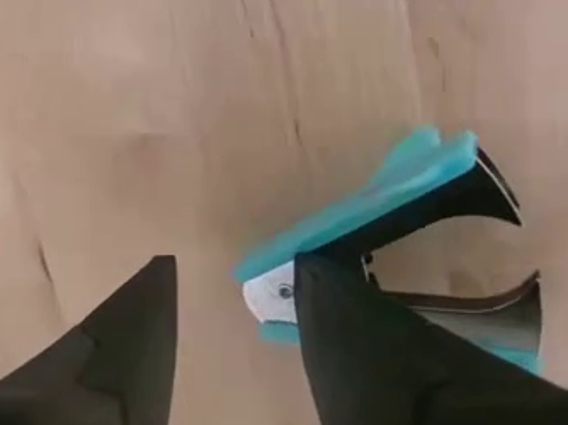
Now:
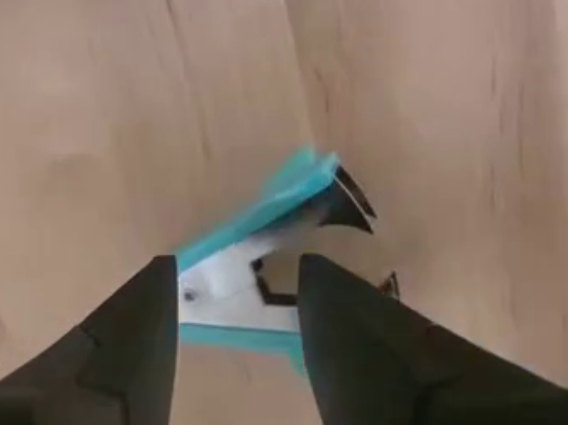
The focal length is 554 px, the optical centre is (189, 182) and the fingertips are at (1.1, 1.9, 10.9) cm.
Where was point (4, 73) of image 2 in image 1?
[70, 45]
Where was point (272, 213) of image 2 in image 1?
[395, 201]
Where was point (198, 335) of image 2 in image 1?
[286, 337]
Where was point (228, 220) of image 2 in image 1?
[322, 211]
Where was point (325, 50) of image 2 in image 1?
[446, 18]
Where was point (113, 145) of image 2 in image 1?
[191, 125]
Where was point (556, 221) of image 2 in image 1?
out of view
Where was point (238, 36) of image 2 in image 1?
[342, 3]
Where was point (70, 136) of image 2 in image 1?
[142, 115]
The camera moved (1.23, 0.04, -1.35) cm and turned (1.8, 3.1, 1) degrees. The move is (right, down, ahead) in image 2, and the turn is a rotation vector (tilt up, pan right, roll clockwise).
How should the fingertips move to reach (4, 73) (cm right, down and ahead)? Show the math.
In image 1: (70, 45)
Lens distortion: small
With the camera's turn undone = (70, 45) rotated by (-1.8, -3.1, -1) degrees = (37, 64)
Shift in x = 37 − 4 = 33 px
Pixels from centre = 37 − 189 = -152 px
Depth = (focal length × move right − pixels from centre × move ahead) ÷ shift = (554 × 1.23 − (-152) × (-1.35)) ÷ 33 = (681.42 − 205.2) ÷ 33 = 476.22 ÷ 33 = 14.4 cm
Right of the camera = (x − centre x) × depth ÷ focal length = (4 − 189) × 14.4 ÷ 554 = -4.8 cm
Down from the camera = (y − centre y) × depth ÷ focal length = (73 − 182) × 14.4 ÷ 554 = -2.8 cm
Offset = (right, down, depth) − fingertips = (-4.8, -2.8, 14.4) − (1.1, 1.9, 10.9) = (-5.9, -4.7, 3.5) cm
Between the fingers? no
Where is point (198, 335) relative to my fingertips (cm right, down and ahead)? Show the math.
In image 1: (286, 337)
Lens distortion: small
With the camera's turn undone = (286, 337) rotated by (-1.8, -3.1, -1) degrees = (259, 353)
Shift in x = 259 − 198 = 61 px
Pixels from centre = 259 − 189 = 70 px
Depth = (focal length × move right − pixels from centre × move ahead) ÷ shift = (554 × 1.23 − 70 × (-1.35)) ÷ 61 = (681.42 − (-94.5)) ÷ 61 = 775.92 ÷ 61 = 12.7 cm
Right of the camera = (x − centre x) × depth ÷ focal length = (198 − 189) × 12.7 ÷ 554 = 0.2 cm
Down from the camera = (y − centre y) × depth ÷ focal length = (335 − 182) × 12.7 ÷ 554 = 3.5 cm
Offset = (right, down, depth) − fingertips = (0.2, 3.5, 12.7) − (1.1, 1.9, 10.9) = (-0.9, 1.6, 1.8) cm
Between the fingers? no
